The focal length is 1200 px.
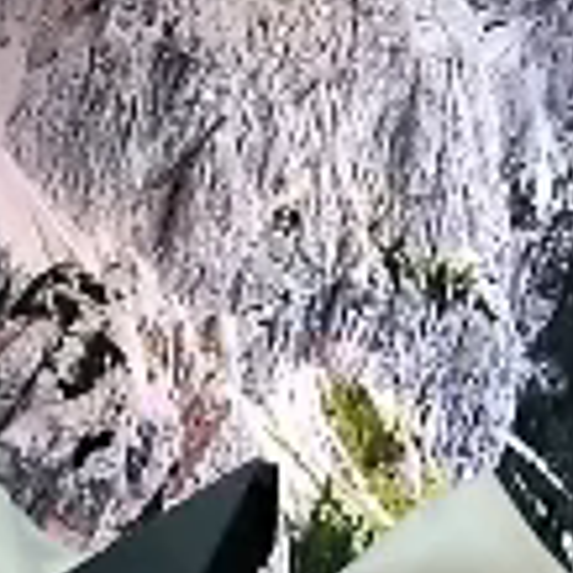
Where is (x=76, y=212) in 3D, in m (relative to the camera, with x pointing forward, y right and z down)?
(0.507, -0.087, -0.031)

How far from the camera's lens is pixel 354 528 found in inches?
18.12

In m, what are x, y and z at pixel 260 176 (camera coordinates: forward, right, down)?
(0.492, -0.011, -0.045)

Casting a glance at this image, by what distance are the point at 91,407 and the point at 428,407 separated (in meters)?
0.137

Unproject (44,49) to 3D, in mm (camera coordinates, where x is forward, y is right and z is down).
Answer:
(523, -103, -101)

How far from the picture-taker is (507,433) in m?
0.454

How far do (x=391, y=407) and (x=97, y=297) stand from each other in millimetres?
130

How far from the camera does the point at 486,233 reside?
0.468m

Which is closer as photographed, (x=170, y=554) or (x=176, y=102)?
(x=170, y=554)

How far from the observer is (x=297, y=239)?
0.485m

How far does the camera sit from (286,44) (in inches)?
19.62

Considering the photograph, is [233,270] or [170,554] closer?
[170,554]

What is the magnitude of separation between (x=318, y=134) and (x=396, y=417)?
0.119 meters

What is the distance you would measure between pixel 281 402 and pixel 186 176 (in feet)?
0.334

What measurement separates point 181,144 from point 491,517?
0.196 metres

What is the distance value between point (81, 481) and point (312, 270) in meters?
0.126

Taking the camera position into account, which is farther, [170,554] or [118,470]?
[118,470]

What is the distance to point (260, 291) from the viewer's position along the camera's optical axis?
0.484 m

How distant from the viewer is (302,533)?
46.5cm

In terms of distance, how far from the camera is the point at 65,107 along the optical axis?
1.693ft

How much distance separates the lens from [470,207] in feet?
1.546
